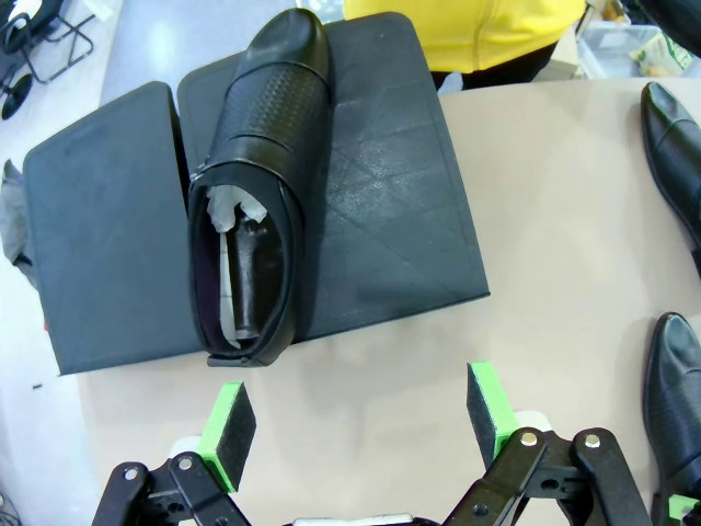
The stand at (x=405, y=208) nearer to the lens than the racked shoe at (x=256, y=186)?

no

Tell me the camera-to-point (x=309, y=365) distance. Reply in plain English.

I'd say 371 mm.

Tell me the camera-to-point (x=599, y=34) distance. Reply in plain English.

Its depth is about 1262 mm.

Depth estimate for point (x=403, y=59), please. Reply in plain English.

Roughly 289 mm.

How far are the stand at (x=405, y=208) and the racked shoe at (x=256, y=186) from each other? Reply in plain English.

That's roughly 131 mm.

